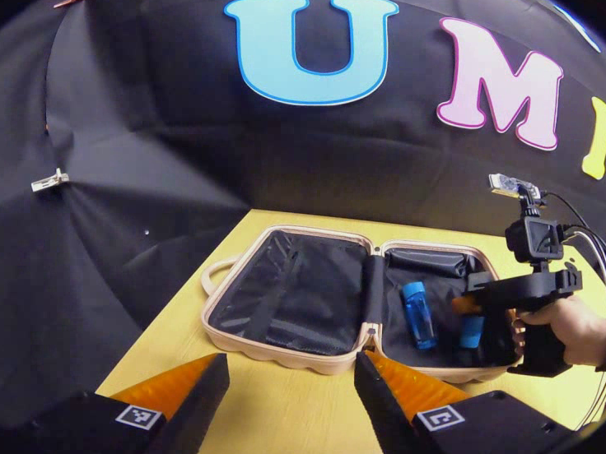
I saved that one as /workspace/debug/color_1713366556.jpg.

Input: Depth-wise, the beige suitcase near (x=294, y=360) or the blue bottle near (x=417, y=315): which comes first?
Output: beige suitcase
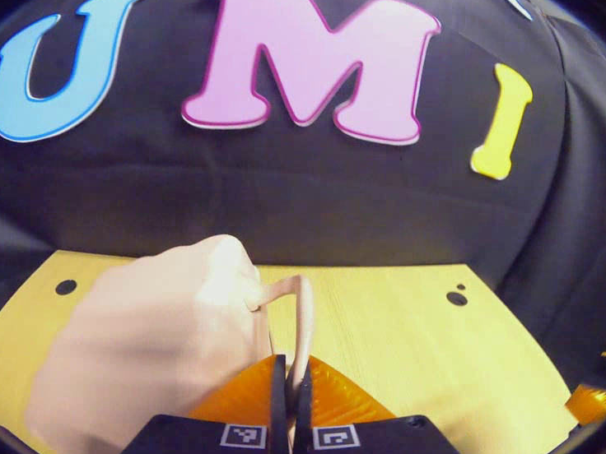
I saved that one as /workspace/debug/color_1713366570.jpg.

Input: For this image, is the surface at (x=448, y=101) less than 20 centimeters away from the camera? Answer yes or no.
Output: no
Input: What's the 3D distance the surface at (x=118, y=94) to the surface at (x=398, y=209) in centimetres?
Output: 52.1
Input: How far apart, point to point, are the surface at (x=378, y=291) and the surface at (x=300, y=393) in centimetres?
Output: 47.1
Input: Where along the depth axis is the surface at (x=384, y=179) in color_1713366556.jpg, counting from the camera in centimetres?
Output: 55.8
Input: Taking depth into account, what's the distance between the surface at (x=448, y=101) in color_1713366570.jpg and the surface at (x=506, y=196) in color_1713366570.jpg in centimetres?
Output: 33.2
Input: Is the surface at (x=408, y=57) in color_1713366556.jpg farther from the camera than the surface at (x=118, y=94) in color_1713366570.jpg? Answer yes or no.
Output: yes
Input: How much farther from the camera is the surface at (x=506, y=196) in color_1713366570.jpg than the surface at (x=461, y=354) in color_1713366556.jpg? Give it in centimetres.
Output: 20.0
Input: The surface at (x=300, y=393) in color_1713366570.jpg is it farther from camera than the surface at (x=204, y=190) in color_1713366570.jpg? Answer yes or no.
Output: no
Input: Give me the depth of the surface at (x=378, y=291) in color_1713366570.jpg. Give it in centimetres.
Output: 52.9
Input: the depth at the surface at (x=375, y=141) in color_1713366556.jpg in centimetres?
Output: 50.0
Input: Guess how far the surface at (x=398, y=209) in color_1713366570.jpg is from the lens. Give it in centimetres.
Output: 47.6
